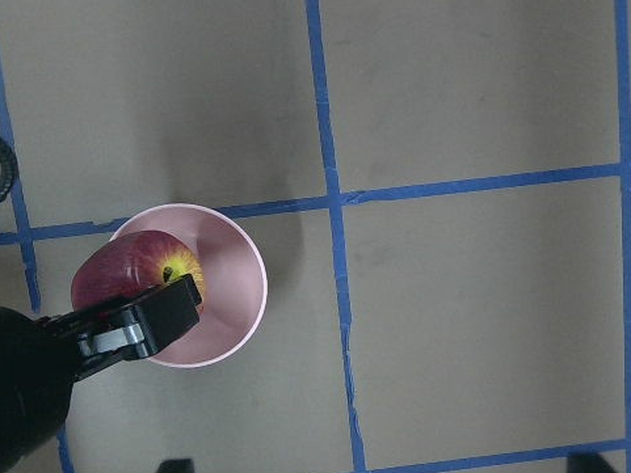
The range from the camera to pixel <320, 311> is 0.497 meters.
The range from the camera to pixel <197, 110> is 0.471 meters.
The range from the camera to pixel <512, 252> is 0.491 meters.
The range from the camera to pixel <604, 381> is 0.510 meters.
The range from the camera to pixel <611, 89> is 0.475 meters.
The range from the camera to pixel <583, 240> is 0.491 meters.
